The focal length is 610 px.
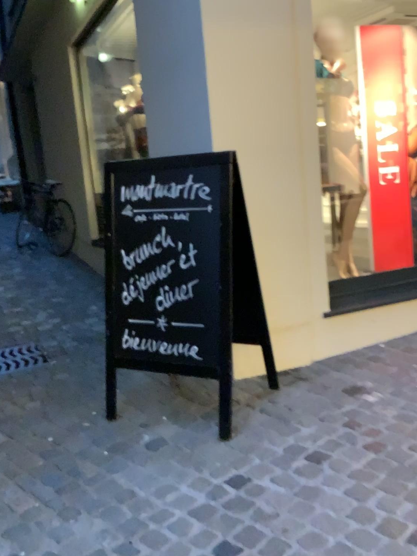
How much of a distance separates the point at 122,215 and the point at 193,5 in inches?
45.0

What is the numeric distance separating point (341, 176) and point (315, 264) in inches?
37.4

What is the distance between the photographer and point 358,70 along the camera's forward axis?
4356 millimetres

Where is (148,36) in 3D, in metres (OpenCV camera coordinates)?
(-0.38, -1.52, 3.81)

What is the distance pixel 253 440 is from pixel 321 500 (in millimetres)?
522

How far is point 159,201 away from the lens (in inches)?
109

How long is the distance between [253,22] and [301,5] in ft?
0.97

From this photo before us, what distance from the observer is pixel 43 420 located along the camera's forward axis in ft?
9.81

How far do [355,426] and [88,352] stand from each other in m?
1.93

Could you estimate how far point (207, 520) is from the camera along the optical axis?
208cm

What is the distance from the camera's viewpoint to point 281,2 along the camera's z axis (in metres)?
3.17

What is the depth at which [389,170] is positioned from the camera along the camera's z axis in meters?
4.55

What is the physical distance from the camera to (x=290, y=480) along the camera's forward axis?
7.44 feet

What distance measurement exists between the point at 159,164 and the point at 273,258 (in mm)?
887

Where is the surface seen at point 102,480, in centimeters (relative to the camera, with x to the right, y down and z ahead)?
(-41, 79, 239)

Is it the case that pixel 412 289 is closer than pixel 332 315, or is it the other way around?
pixel 332 315

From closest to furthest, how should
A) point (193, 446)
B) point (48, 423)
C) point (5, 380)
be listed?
point (193, 446) → point (48, 423) → point (5, 380)

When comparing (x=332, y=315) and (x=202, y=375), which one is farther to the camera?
(x=332, y=315)

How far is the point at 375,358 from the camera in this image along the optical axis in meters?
3.47

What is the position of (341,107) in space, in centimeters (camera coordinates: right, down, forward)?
(92, -118, 421)

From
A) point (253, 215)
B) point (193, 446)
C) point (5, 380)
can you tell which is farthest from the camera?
point (5, 380)

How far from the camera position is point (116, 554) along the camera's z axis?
194 cm

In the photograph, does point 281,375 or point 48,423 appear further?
point 281,375
